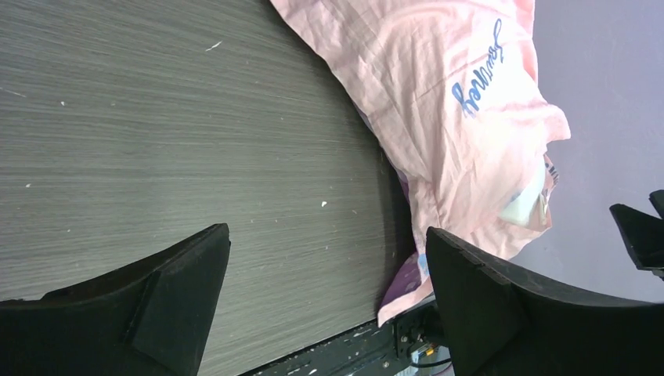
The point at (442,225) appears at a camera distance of 502mm.
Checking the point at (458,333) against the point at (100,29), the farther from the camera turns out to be the point at (100,29).
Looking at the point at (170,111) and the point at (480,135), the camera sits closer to the point at (170,111).
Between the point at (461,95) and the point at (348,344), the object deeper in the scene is the point at (348,344).
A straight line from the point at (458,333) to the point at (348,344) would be 438mm long.
